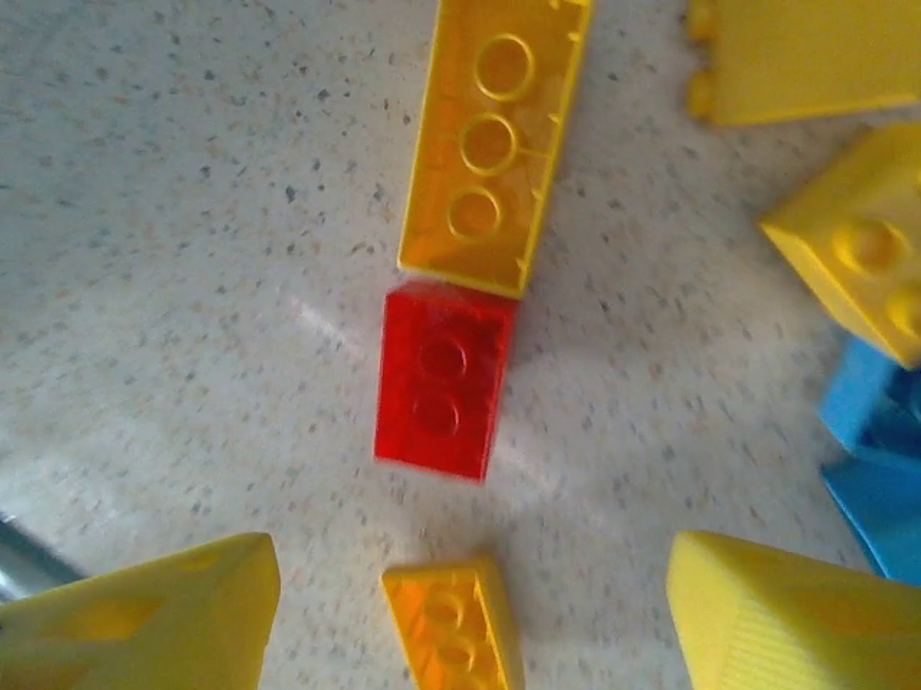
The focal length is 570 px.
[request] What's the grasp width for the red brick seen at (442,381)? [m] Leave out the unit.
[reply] 0.031
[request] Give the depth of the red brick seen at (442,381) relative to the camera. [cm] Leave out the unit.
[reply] 14.6
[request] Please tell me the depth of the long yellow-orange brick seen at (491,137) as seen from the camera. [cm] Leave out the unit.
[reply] 12.6
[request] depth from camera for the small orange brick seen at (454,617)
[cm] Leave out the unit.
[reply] 17.1
